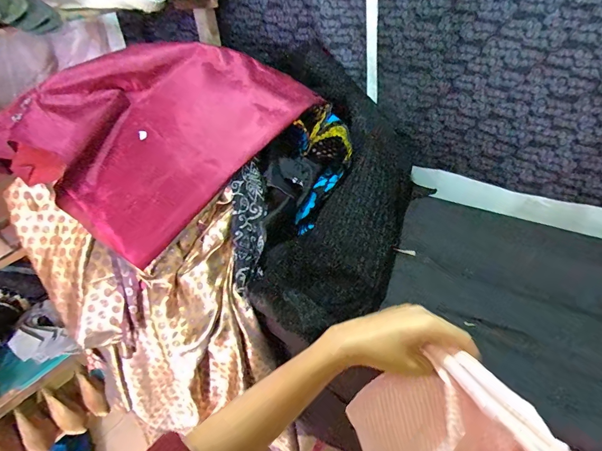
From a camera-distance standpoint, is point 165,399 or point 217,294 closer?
point 217,294

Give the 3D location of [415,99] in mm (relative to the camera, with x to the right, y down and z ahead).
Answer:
(308, -339, 964)

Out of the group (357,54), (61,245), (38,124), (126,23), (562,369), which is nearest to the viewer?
(562,369)

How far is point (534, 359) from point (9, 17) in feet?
3.728

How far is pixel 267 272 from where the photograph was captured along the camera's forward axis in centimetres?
68.8

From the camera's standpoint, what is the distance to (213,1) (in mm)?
1055

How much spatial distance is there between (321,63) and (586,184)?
2.377 feet

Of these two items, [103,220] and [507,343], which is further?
[103,220]

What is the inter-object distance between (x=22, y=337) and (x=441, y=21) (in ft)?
4.065

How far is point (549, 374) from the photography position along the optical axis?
548mm

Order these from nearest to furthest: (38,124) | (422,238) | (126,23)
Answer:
(38,124) → (422,238) → (126,23)

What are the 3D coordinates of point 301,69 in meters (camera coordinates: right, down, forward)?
(0.001, -0.447, 1.035)

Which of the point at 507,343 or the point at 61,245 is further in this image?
the point at 61,245

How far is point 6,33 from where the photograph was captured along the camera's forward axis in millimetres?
770

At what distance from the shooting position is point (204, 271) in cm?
68.1

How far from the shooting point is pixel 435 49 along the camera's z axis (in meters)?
0.870

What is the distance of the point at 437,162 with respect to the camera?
103.2 cm

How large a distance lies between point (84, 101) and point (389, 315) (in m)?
0.676

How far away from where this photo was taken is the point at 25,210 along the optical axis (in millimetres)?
722

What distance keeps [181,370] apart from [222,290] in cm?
17.5

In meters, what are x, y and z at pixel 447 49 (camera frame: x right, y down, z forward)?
(0.352, -0.422, 0.861)

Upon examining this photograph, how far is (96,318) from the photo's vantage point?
0.675m

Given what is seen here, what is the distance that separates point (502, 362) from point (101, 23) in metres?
1.399
